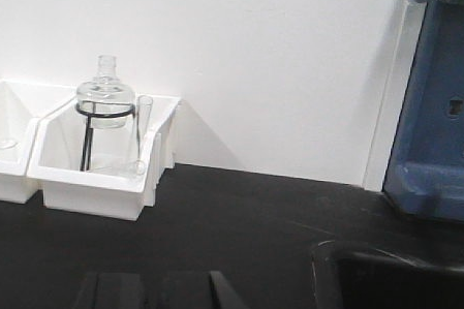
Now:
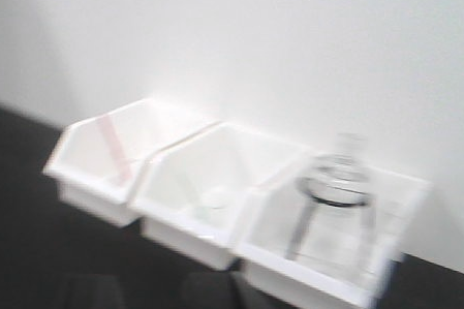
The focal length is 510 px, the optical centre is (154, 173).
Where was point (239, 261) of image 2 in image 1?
[39, 191]
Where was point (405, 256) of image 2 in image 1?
[176, 164]
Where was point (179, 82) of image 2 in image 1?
out of view
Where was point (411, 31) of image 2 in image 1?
out of view
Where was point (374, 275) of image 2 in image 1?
[147, 164]
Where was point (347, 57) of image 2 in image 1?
out of view
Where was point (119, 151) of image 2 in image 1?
out of view
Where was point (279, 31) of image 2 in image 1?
out of view
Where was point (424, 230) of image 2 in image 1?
[186, 139]
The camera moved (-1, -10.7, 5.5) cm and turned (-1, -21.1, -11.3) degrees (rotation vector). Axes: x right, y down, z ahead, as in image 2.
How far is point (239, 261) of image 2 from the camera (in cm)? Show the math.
Same point in image 1: (39, 191)
Lens distortion: small
Without the rotation = (39, 191) rotated by (1, 21.1, 11.3) degrees = (228, 178)
Shift in y = 178 - 261 = -83 px
Pixels from centre = 178 - 173 = 5 px
Depth = (focal length · move down - pixels from centre · move ahead) / shift = (510 · (-10.7) - 5 · 5.5) / (-83) = (-5457 - 27.5) / (-83) = -5484.5 / (-83) = 66.1 cm
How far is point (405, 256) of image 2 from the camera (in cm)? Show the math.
Same point in image 1: (176, 164)
Lens distortion: small
Without the rotation = (176, 164) rotated by (1, 21.1, 11.3) degrees = (378, 179)
Shift in y = 179 - 256 = -77 px
Pixels from centre = 179 - 173 = 6 px
Depth = (focal length · move down - pixels from centre · move ahead) / shift = (510 · (-10.7) - 6 · 5.5) / (-77) = (-5457 - 33) / (-77) = -5490 / (-77) = 71.3 cm
